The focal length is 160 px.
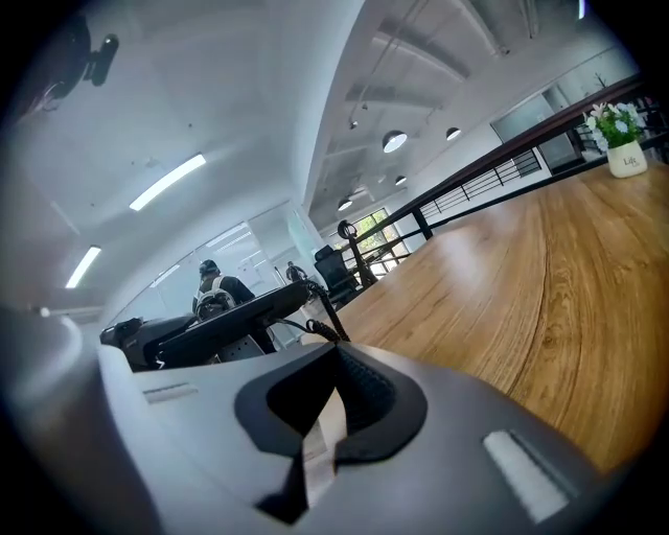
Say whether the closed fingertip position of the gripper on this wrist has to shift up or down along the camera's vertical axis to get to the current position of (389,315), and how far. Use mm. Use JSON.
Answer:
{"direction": "down", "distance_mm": 68}

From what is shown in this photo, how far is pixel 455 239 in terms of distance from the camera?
52.1 cm

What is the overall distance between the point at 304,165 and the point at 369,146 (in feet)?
10.613

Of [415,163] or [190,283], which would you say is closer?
[190,283]

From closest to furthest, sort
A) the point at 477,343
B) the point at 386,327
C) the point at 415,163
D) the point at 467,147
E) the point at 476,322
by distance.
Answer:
1. the point at 477,343
2. the point at 476,322
3. the point at 386,327
4. the point at 467,147
5. the point at 415,163

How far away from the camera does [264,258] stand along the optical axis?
8.922 feet

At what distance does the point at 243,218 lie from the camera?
2.578 meters

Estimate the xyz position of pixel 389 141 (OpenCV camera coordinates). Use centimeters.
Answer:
(88.2, -214.1, 226.5)

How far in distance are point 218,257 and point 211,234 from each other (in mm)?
442

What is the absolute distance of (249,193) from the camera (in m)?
2.599

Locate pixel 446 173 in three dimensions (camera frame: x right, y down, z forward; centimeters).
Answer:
(384.8, -323.9, 451.8)

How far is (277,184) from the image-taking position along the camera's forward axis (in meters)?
2.795

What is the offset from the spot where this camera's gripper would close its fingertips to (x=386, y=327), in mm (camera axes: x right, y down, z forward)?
(111, 83, 218)

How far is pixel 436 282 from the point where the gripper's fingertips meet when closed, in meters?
0.358

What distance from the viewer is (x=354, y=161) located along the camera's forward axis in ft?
14.931

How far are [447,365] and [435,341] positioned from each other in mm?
52

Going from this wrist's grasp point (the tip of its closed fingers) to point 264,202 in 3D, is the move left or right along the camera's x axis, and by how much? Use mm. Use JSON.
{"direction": "left", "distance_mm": 1381}

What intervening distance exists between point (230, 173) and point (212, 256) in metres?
1.519

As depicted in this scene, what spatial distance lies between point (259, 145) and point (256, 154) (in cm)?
16.8

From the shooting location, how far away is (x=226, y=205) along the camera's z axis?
2.453 metres

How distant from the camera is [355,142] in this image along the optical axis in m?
3.684

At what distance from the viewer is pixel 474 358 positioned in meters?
0.140

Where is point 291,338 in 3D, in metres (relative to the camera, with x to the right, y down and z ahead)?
(-0.837, 1.295, 2.600)

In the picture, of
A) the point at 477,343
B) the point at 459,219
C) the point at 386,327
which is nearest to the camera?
the point at 477,343

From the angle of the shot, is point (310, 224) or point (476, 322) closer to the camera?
point (476, 322)

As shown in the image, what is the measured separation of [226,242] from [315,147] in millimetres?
2187
